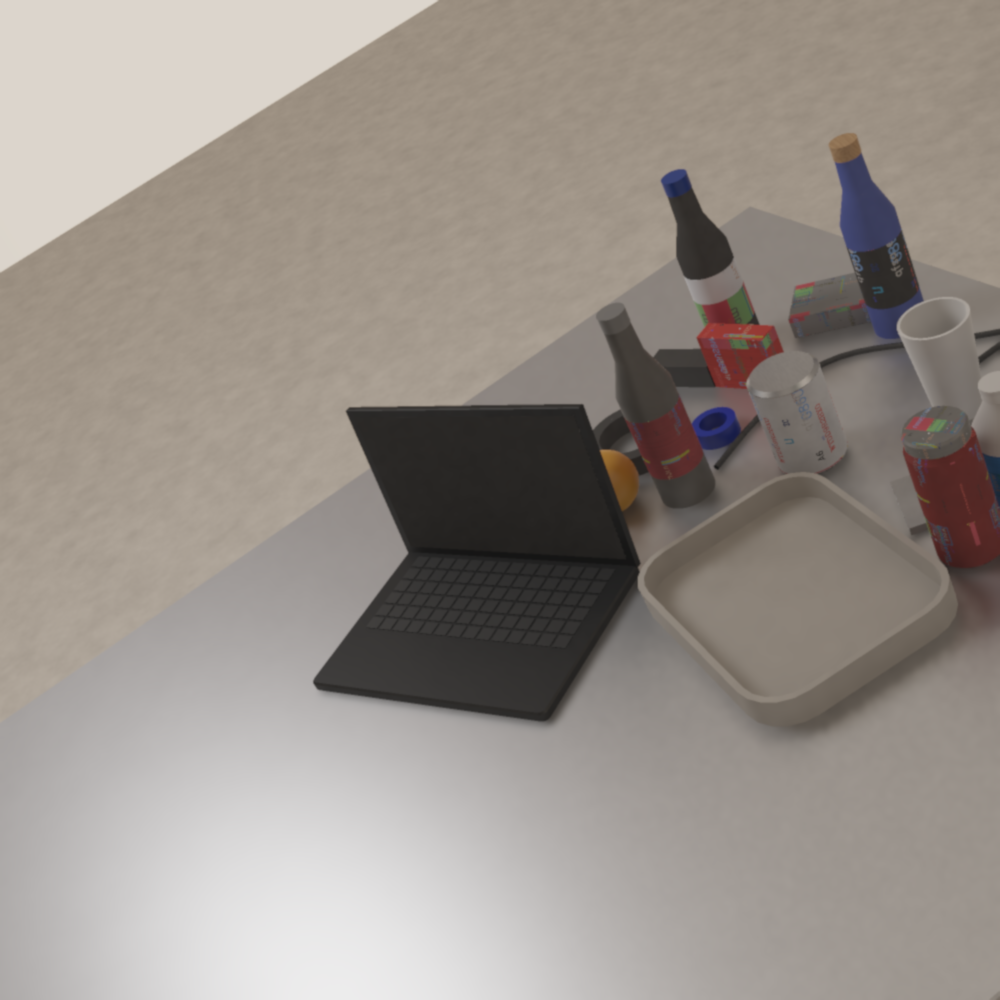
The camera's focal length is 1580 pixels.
<question>How far is the jar at x=952, y=486 from where the picture was taken in m?</question>
<answer>about 1.35 metres</answer>
<question>How far away does the bottle at x=655, y=415 sit from the point where this was shot in m?</question>
<answer>about 1.58 metres</answer>
<question>From the camera's point of view, is the tray at x=796, y=597 more than 0.61 metres away? Yes or no?</question>
<answer>yes</answer>
<question>Figure out the depth difference between point x=479, y=89 and the closer point x=902, y=631
Measure in m.</question>
<answer>about 3.71 metres</answer>
<question>In this picture, how far from the camera is point x=737, y=395 in m?</question>
<answer>about 1.77 metres</answer>
<question>Could you estimate how far point x=873, y=572 is from the camera in m?</question>
<answer>about 1.45 metres</answer>
<question>At what distance from the camera does point x=260, y=803 appear in m?</question>
<answer>about 1.56 metres</answer>
<question>What's the z-distance of point x=463, y=508 from the camera in m?</question>
<answer>about 1.68 metres</answer>
